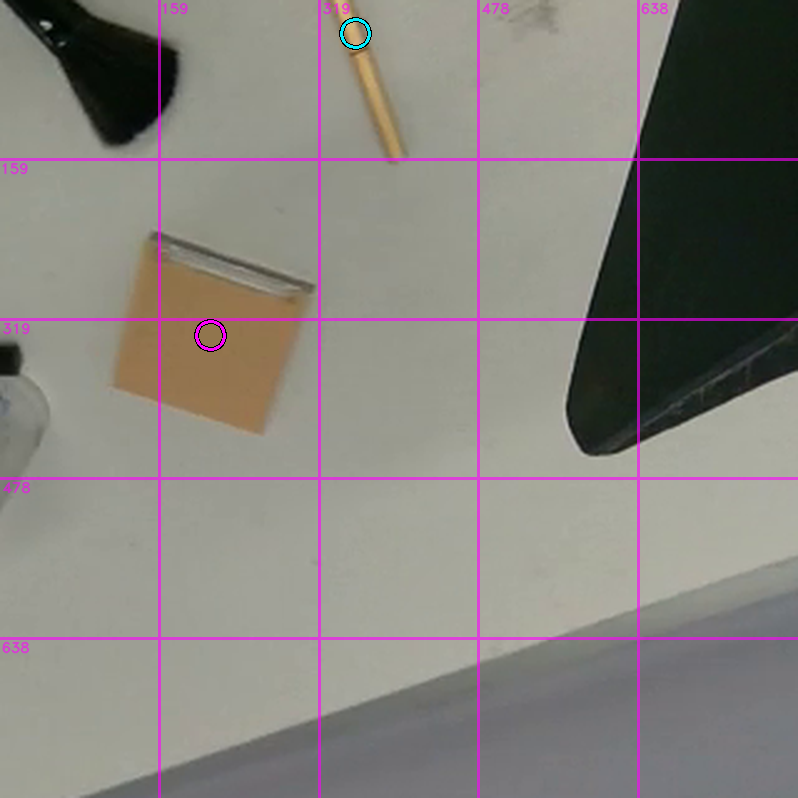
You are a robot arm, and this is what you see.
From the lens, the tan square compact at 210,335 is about 391 mm away.
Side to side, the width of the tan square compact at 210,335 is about 66 mm.
